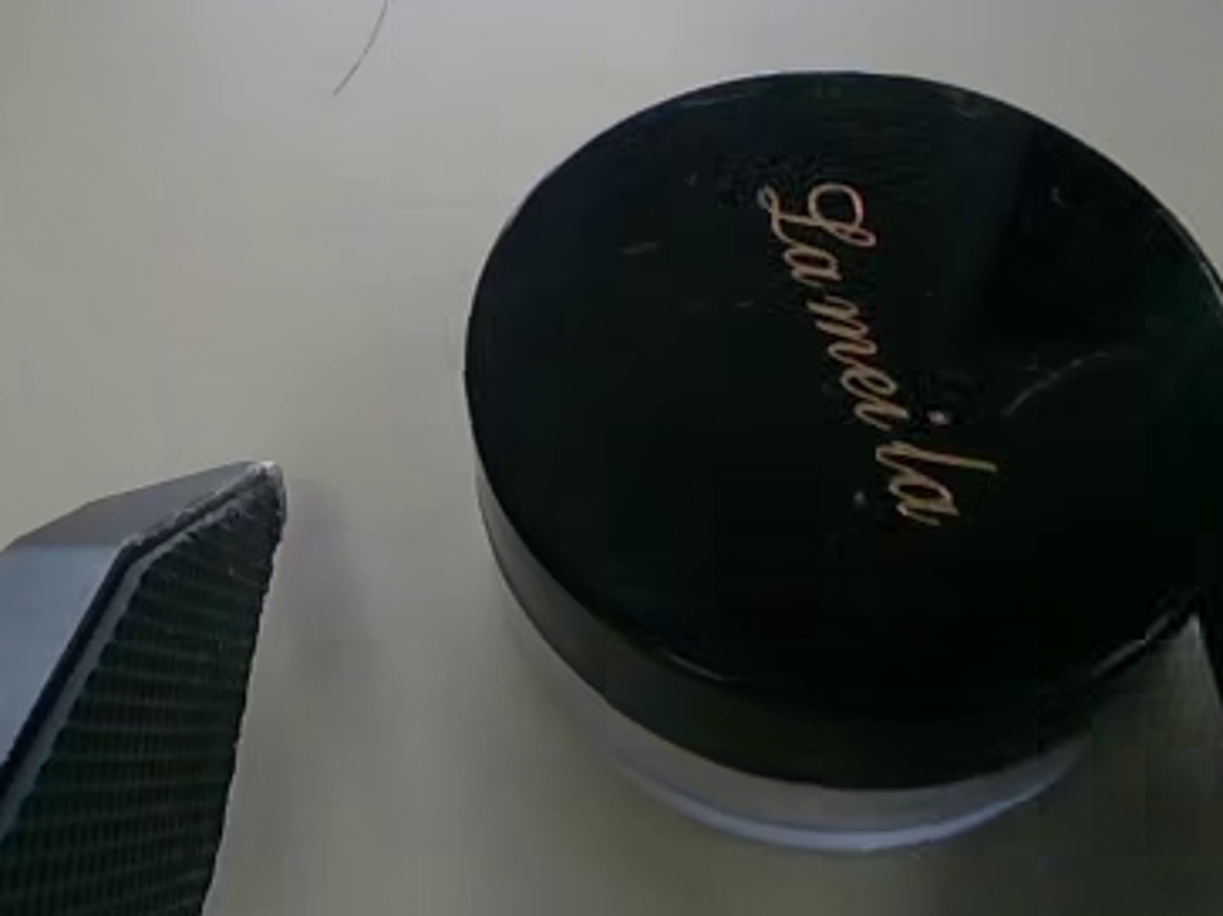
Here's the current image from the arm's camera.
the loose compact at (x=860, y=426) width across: 4.8 centimetres
